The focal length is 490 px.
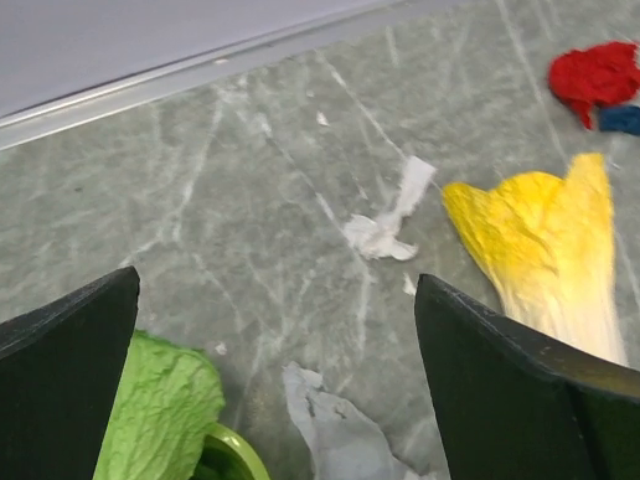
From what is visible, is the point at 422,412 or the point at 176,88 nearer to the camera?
the point at 422,412

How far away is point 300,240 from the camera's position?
1.504 feet

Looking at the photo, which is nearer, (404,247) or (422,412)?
(422,412)

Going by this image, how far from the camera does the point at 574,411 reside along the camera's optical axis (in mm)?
66

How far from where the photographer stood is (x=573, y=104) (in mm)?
516

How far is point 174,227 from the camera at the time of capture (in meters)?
0.45

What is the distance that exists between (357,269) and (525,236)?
0.14 meters

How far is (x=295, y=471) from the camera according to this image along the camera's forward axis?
0.39m

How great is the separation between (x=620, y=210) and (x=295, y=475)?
0.40 m

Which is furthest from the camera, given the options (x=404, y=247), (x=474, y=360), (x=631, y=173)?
(x=631, y=173)

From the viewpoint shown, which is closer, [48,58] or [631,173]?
[48,58]

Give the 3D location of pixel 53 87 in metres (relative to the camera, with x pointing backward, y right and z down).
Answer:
(-0.480, -0.275, -0.157)

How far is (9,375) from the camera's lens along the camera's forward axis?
0.264ft

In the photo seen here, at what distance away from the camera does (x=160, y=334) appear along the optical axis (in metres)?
0.42

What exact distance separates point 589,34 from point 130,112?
53.4 cm

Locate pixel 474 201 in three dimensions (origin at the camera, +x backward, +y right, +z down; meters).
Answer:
(-0.406, 0.127, -0.032)

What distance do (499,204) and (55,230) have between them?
39.6cm

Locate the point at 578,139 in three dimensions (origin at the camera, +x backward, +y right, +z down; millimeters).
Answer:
(-520, 272, -106)

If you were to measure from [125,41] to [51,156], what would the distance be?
138 mm

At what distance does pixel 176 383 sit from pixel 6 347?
0.20 meters

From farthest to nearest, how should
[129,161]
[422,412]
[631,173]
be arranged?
[631,173] → [129,161] → [422,412]

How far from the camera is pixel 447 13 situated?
57.4cm

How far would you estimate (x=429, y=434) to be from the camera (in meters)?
0.41
